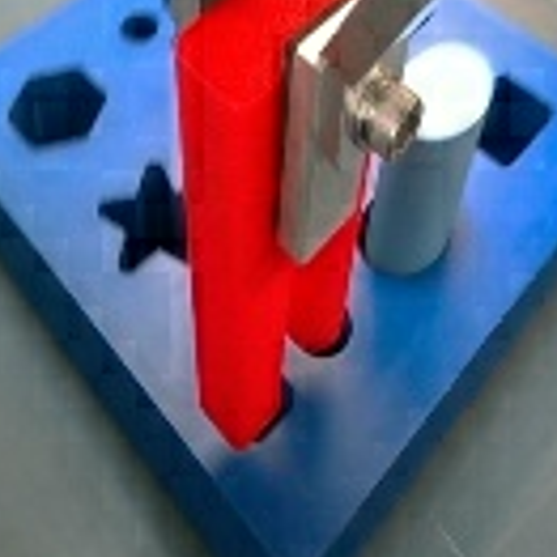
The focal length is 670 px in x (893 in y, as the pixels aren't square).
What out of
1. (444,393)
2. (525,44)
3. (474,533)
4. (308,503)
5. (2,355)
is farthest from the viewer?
(525,44)

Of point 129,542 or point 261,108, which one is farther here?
point 129,542

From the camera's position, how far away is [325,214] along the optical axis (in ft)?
0.45

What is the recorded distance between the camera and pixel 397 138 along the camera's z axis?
0.11 m

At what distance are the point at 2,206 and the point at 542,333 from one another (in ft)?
0.78

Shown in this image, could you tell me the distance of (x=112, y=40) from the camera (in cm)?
31.3

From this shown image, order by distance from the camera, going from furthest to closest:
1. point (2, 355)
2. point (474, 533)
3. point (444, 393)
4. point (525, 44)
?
point (525, 44)
point (2, 355)
point (474, 533)
point (444, 393)

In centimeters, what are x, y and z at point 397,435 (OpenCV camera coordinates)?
(3.9, 3.9, 22.1)

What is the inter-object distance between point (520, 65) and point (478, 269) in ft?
0.33

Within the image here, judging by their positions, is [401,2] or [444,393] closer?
[401,2]

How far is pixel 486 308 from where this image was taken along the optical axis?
0.25m

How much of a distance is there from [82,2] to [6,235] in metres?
0.10

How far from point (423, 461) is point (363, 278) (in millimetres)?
60

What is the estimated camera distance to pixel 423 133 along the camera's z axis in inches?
8.52

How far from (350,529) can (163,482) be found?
0.264 ft

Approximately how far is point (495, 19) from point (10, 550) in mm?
285

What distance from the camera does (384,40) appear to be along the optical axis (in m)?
0.11

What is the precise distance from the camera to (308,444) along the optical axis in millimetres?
217

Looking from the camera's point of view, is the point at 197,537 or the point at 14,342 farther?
the point at 14,342

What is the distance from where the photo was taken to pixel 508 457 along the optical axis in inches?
10.86

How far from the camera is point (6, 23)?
1.303 feet

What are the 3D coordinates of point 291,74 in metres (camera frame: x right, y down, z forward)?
(0.002, -0.027, 0.120)

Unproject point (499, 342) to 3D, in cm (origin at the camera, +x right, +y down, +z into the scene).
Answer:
(8.7, 1.9, 27.0)
